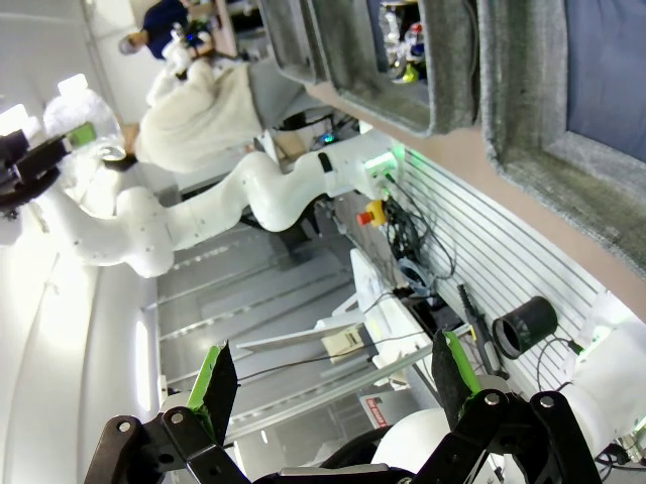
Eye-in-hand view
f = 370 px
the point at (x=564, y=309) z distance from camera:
521 millimetres
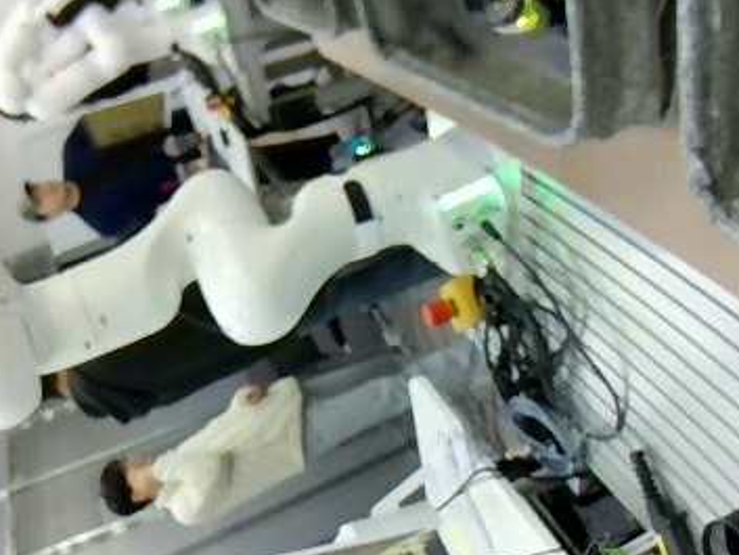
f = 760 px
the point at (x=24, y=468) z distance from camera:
3770 millimetres
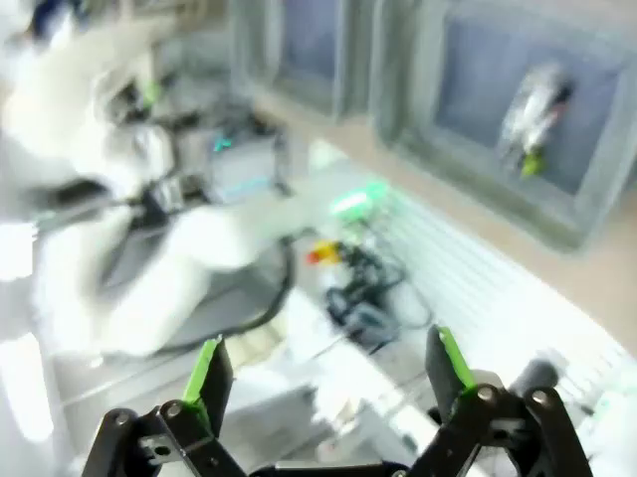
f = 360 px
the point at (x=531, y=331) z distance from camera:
582 millimetres
